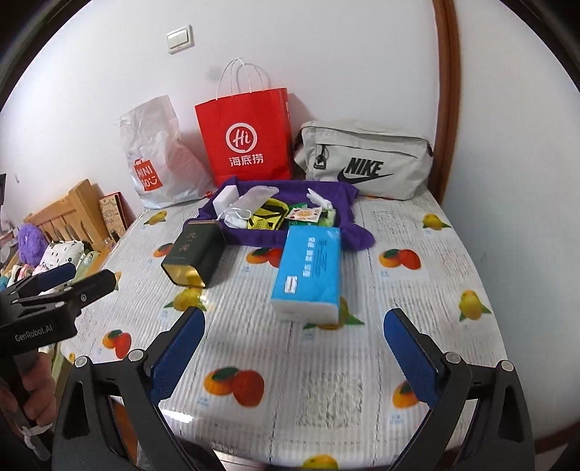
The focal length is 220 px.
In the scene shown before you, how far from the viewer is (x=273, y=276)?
384mm

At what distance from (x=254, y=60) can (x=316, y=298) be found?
0.641 meters

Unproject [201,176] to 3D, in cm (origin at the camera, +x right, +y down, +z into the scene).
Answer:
(-27.3, -20.7, 59.3)

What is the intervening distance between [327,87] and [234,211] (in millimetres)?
445

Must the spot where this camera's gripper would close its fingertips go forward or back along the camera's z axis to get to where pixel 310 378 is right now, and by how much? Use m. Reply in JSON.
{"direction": "forward", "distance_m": 0.118}

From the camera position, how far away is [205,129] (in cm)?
50.5

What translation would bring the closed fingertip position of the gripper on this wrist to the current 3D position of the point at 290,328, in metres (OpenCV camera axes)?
(-0.007, 0.080, 0.176)

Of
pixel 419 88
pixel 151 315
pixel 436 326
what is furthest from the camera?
pixel 419 88

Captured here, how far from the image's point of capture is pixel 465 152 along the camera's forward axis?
1.559ft

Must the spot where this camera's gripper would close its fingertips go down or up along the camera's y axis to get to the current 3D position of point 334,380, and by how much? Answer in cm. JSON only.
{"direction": "down", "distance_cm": 13.3}

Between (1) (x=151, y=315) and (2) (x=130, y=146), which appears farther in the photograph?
(2) (x=130, y=146)

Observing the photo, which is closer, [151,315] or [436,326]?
[436,326]

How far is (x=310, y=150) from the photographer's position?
0.541m

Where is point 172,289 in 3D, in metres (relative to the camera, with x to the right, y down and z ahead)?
(-0.234, 0.082, 0.374)

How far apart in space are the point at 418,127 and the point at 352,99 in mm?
237

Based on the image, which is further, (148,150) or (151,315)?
(148,150)

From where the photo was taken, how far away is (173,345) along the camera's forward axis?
0.076 m

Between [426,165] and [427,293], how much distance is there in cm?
39.1

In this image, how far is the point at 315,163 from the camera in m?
0.537

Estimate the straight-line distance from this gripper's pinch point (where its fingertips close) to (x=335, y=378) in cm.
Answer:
18.0

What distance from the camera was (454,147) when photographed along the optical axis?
53.0cm

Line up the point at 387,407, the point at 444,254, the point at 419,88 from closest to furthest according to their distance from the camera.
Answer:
the point at 387,407
the point at 444,254
the point at 419,88

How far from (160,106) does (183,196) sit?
0.892ft

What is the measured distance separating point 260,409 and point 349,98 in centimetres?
73.7

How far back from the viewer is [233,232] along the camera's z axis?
0.429m

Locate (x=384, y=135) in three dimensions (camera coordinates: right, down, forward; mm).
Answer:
(223, -276, 474)

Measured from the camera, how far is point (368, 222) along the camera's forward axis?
1.539 feet
